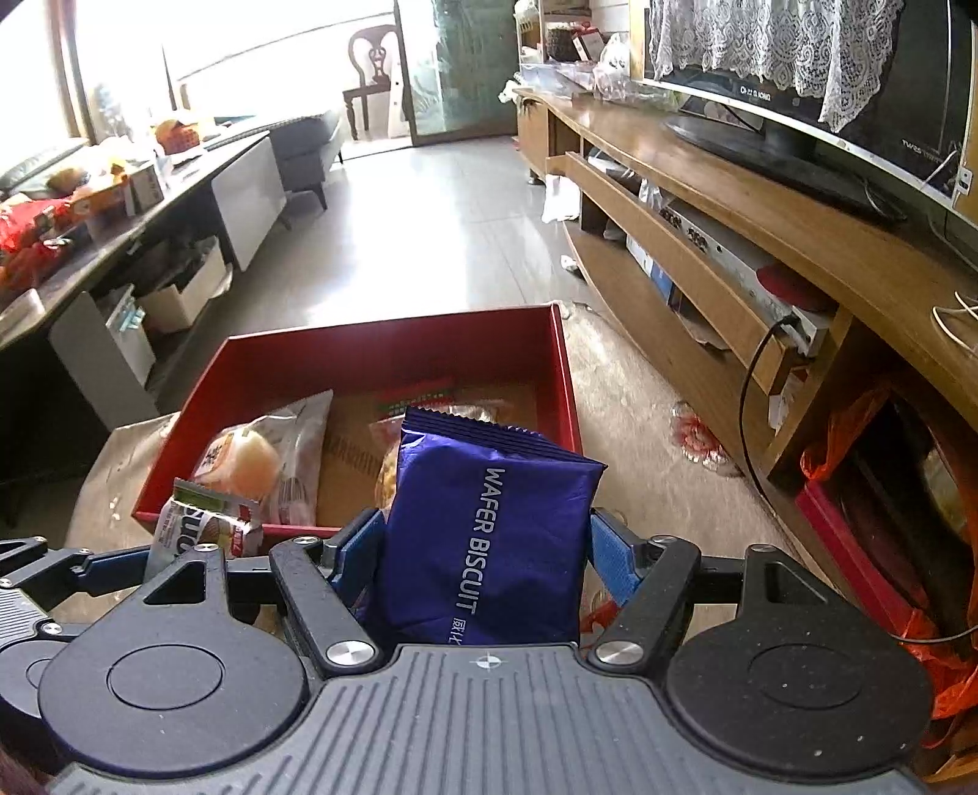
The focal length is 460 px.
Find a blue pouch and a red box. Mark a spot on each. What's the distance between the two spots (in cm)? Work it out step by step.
Blue pouch: pixel (483, 556), depth ≈ 12.6 cm
Red box: pixel (256, 373), depth ≈ 35.2 cm
Difference in the image plane ≈ 21.0 cm
Depth difference = 35.2 - 12.6 = 22.6 cm
Distance = √(difference in the image plane² + depth difference²) = √(21.0² + 22.6²) = 30.9 cm
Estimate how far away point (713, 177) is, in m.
0.434
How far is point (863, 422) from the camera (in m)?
0.306
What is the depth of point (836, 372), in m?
0.321
